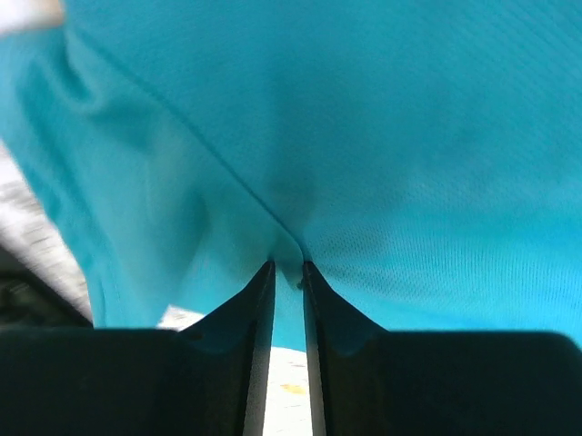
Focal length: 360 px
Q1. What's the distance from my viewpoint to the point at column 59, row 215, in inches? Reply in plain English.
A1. Looking through the camera, the point at column 59, row 215 is about 6.1 in away.

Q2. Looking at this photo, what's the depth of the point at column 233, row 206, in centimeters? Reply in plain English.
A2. The point at column 233, row 206 is at a depth of 13.9 cm.

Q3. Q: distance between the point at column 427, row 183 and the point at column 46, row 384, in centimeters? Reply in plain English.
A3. The estimated distance from the point at column 46, row 384 to the point at column 427, row 183 is 11.5 cm.

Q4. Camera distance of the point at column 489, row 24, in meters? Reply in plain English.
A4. Relative to the camera, the point at column 489, row 24 sits at a depth of 0.089 m.

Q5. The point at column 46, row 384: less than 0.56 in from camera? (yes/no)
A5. No.

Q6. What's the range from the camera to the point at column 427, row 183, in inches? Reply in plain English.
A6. Along the camera's viewing axis, the point at column 427, row 183 is 4.7 in out.

